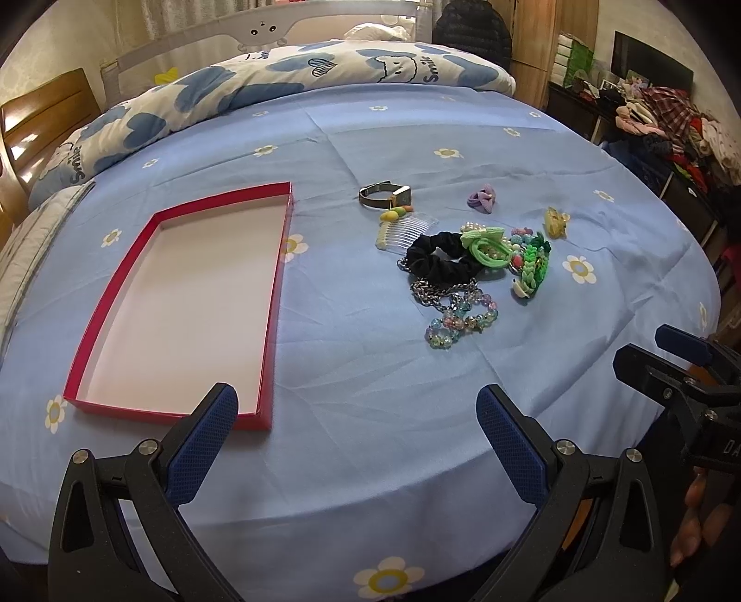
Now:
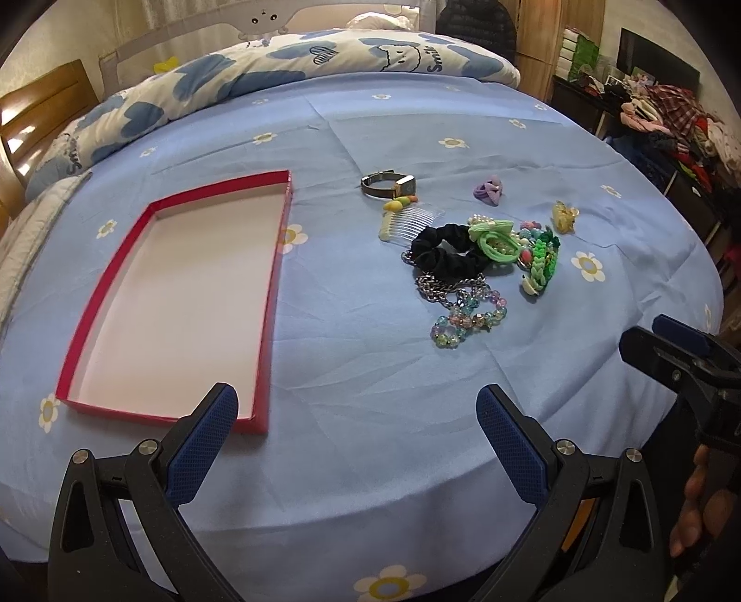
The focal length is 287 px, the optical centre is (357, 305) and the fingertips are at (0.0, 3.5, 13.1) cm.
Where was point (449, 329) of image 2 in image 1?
[442, 331]
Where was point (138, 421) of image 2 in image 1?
[146, 419]
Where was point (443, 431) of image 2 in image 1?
[437, 427]
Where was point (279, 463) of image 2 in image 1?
[282, 458]
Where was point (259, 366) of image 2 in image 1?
[263, 367]
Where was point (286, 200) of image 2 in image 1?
[287, 211]
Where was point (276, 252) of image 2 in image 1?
[279, 260]
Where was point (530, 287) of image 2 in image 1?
[521, 290]
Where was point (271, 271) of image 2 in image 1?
[274, 278]
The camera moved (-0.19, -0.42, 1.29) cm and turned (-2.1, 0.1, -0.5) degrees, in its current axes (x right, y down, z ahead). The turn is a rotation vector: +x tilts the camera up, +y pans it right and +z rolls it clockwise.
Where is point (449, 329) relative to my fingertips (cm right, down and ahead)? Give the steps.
In image 1: (442, 331)
Lens distortion: small
Corrected for the turn = (442, 331) rotated by (2.1, -0.1, 0.5) degrees = (441, 321)
Parallax in x = 441 - 449 = -8 px, too small to triangulate
Depth: about 20.0 cm
Right of the camera: about 6.7 cm
Down from the camera: about 1.8 cm
From the fingertips = (right, down, depth) - fingertips = (6.7, 1.8, 20.0) - (0.0, 3.5, 13.1) = (6.7, -1.7, 6.9) cm
Would the fingertips close on that exact spot? no
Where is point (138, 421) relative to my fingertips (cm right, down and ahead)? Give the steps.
In image 1: (146, 419)
Lens distortion: too large to triangulate
Depth: about 14.1 cm
Right of the camera: about -15.0 cm
Down from the camera: about 8.0 cm
From the fingertips = (right, down, depth) - fingertips = (-15.0, 8.0, 14.1) - (0.0, 3.5, 13.1) = (-15.0, 4.5, 1.0) cm
Would the fingertips close on that exact spot? no
